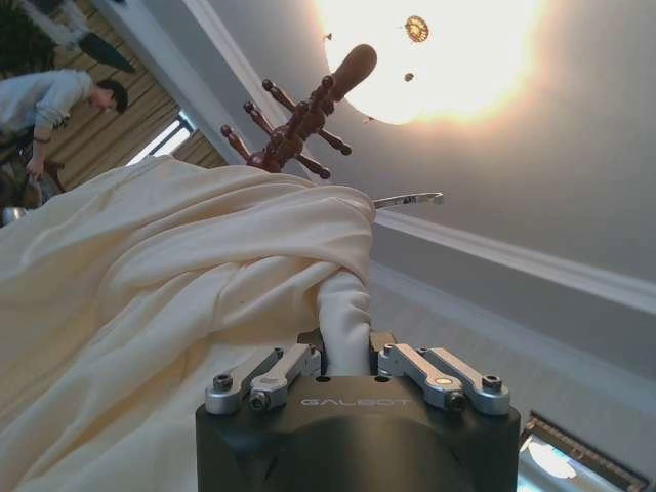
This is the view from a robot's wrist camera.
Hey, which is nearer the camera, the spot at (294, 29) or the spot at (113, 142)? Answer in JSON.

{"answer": "spot at (294, 29)"}

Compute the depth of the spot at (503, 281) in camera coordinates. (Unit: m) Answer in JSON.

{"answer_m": 3.0}

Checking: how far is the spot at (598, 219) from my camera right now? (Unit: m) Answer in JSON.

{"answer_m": 2.1}

